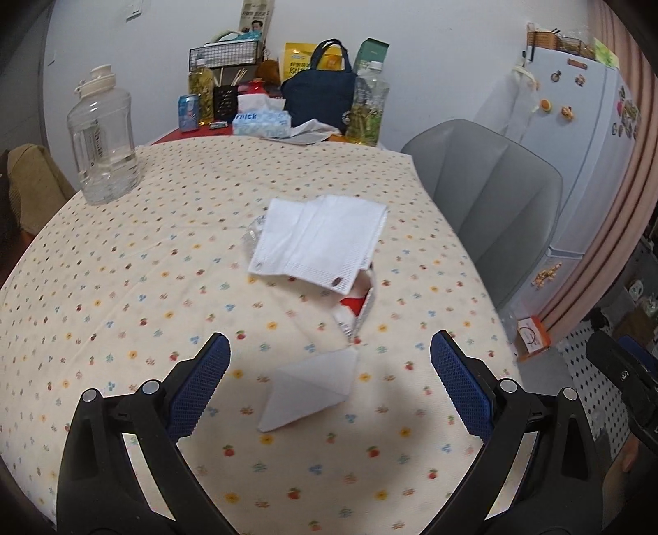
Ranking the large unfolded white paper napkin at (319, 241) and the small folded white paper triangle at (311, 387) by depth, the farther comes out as the large unfolded white paper napkin.
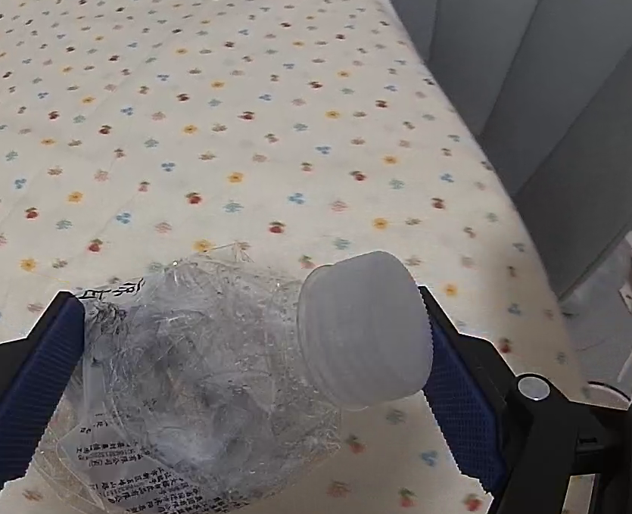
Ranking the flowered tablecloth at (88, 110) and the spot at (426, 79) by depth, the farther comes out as the spot at (426, 79).
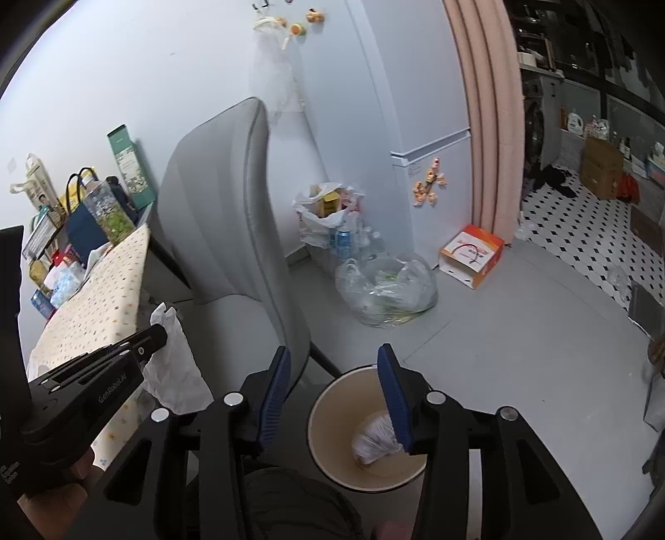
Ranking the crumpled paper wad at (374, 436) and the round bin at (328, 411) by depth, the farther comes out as the crumpled paper wad.
